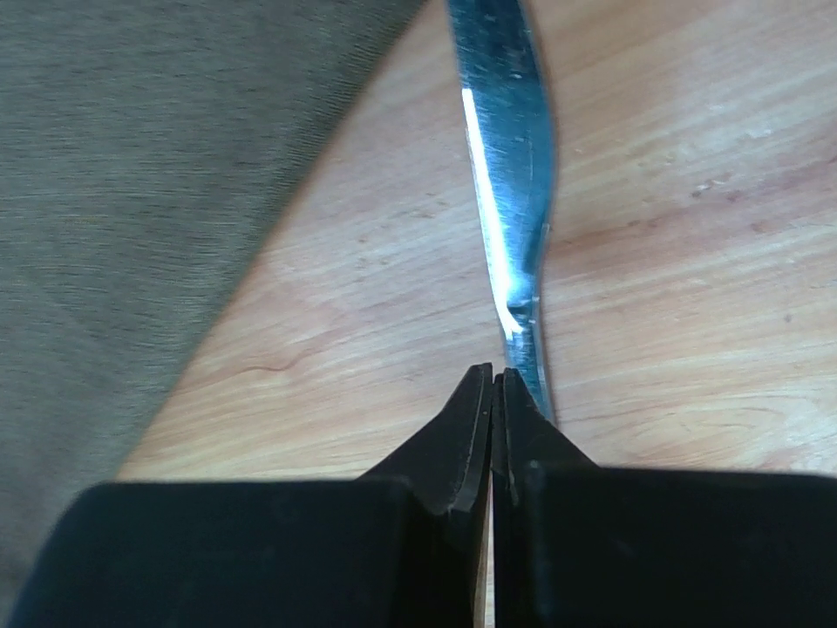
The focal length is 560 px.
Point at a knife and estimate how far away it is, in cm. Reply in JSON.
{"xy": [493, 37], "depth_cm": 14.1}
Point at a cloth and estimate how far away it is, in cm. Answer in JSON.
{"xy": [139, 114], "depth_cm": 17.2}
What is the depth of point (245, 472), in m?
0.26
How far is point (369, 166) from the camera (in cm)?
16.8
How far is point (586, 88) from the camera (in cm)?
14.4
